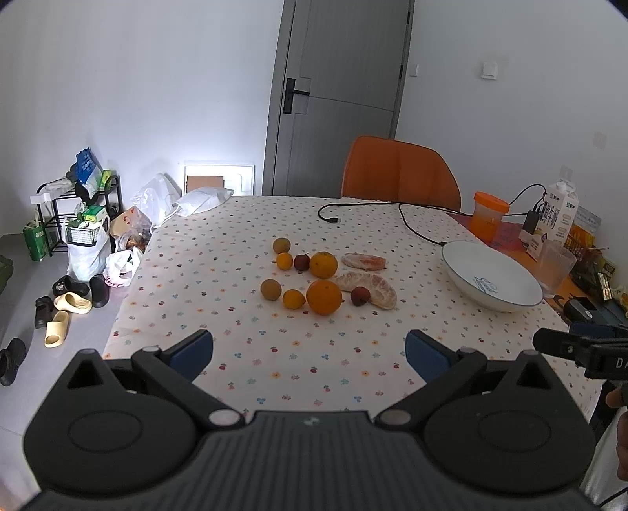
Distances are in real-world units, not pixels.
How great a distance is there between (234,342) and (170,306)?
101 millimetres

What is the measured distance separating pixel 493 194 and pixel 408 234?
2.791 ft

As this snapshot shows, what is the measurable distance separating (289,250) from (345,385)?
26.7cm

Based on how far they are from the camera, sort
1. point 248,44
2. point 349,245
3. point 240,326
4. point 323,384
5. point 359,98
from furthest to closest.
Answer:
point 359,98 > point 248,44 > point 349,245 > point 240,326 > point 323,384

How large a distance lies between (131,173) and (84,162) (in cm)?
35.9

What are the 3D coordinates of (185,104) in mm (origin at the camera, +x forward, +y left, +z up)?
(1504, 779, 983)

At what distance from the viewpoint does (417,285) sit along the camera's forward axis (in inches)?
17.43

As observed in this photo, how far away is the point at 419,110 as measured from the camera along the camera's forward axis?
1592 millimetres

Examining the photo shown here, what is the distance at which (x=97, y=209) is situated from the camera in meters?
1.385

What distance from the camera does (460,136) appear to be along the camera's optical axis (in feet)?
4.217

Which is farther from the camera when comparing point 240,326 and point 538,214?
point 538,214

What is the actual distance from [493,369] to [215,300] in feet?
1.077

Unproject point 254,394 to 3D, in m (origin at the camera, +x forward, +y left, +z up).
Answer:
(0.246, 0.052, -0.120)

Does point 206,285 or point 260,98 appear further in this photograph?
point 260,98

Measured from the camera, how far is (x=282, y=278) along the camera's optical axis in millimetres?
413

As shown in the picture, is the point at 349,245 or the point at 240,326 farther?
the point at 349,245

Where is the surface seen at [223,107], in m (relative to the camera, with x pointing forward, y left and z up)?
(1.580, 0.549, 0.966)

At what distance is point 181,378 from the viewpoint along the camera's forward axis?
7.4 centimetres

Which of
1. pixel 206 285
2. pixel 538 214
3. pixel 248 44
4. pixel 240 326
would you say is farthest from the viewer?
pixel 248 44

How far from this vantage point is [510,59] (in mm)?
840

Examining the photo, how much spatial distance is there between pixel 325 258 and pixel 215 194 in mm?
323

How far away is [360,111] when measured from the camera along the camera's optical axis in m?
1.776

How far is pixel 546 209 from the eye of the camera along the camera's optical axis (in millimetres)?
579
